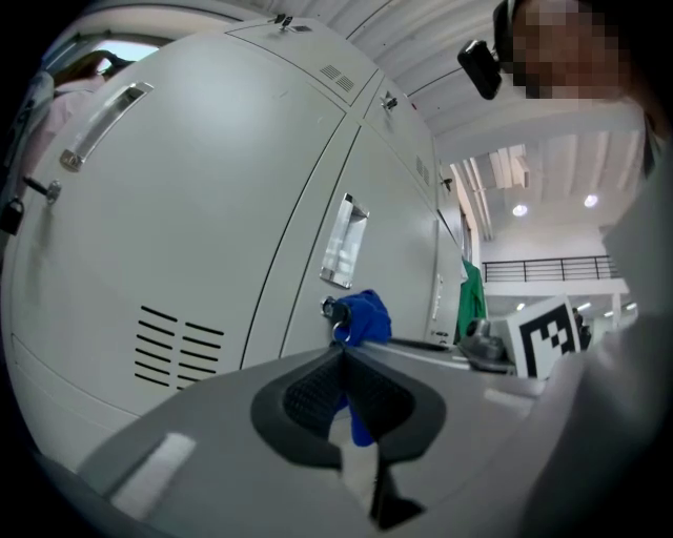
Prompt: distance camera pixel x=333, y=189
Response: 17.1 centimetres

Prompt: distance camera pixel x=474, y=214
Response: 365.7 centimetres

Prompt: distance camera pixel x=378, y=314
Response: 16.0 centimetres

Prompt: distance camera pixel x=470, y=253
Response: 409.0 centimetres

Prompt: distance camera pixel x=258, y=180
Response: 12.2 centimetres

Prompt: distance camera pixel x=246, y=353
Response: 11.2 centimetres

